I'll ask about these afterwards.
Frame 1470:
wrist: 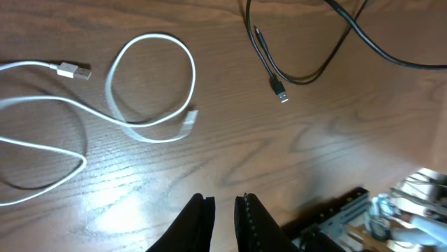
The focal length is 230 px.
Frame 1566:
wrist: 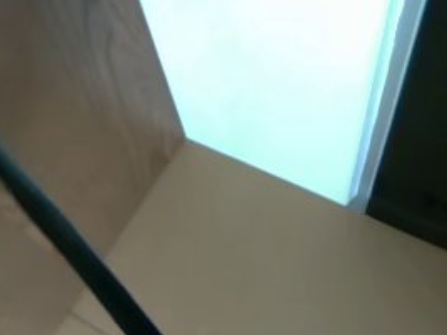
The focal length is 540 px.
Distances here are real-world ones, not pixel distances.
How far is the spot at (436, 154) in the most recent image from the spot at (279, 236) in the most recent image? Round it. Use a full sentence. Going straight from the spot at (436, 154) in the most recent image to the spot at (279, 236) in the most recent image covers 35 cm.
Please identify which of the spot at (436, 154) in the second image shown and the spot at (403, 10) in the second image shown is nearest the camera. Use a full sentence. For the spot at (436, 154) in the second image shown versus the spot at (403, 10) in the second image shown, closer to the camera is the spot at (403, 10) in the second image shown.
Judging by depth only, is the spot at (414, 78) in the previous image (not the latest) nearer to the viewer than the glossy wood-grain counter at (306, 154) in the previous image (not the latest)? no
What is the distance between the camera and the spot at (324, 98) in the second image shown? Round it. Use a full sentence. Along the camera's viewing axis, the spot at (324, 98) in the second image shown is 76 cm out.
